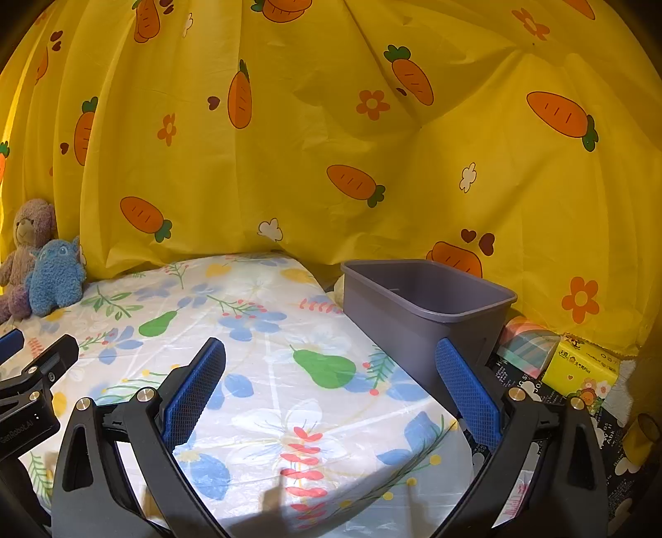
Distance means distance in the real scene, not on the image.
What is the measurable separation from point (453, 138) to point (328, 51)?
37.2 centimetres

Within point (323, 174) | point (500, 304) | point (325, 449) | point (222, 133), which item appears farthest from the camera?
point (323, 174)

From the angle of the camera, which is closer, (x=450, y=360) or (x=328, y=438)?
(x=450, y=360)

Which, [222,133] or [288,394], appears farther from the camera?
[222,133]

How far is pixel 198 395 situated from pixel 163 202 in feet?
2.027

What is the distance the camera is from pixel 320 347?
0.330 metres

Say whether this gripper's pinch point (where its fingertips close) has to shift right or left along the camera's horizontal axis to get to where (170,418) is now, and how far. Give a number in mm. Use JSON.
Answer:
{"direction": "left", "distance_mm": 50}

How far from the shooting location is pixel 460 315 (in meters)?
0.244

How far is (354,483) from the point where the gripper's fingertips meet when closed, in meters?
0.143

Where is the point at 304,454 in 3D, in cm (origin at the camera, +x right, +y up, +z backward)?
(-2.2, -16.1, -18.1)

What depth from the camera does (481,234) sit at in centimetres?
48.5

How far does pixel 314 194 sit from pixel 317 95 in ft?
0.871

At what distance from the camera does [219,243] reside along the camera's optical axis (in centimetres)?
57.9

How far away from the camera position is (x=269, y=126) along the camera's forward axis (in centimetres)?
52.1

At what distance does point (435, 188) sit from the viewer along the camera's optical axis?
0.587 meters

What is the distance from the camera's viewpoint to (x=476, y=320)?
0.886 ft

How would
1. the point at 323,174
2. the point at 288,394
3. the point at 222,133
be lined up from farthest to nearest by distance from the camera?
1. the point at 323,174
2. the point at 222,133
3. the point at 288,394

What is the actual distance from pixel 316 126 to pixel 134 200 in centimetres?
50.6

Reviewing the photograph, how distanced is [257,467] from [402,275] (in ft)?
1.377

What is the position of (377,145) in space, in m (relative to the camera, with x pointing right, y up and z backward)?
(0.127, 0.327, -0.603)

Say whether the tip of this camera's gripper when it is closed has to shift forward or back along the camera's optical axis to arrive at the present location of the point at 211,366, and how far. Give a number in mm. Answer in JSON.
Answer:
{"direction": "back", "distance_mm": 38}

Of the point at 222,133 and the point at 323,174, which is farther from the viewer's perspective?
the point at 323,174

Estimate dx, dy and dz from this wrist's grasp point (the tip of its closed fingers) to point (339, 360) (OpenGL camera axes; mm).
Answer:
(11, -75, -175)

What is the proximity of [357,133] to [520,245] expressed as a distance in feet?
1.542

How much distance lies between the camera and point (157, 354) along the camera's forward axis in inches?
11.13

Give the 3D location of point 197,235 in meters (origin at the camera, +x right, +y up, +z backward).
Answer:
(-0.320, 0.086, -0.557)

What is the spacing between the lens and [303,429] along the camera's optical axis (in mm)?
207
